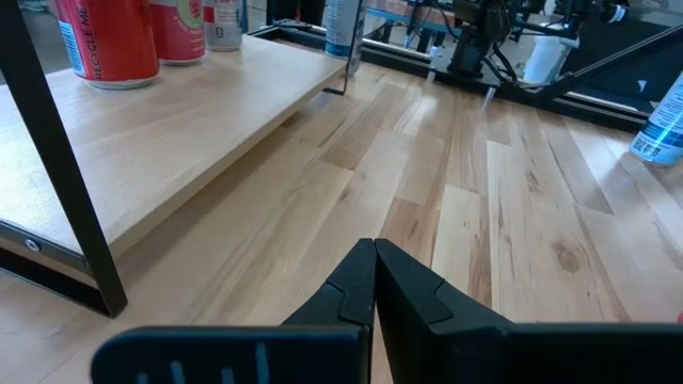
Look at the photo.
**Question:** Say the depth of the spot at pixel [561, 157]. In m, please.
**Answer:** 0.454 metres.

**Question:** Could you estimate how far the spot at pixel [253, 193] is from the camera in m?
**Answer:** 0.287 metres.

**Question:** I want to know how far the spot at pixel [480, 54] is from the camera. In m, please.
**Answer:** 0.593 metres.

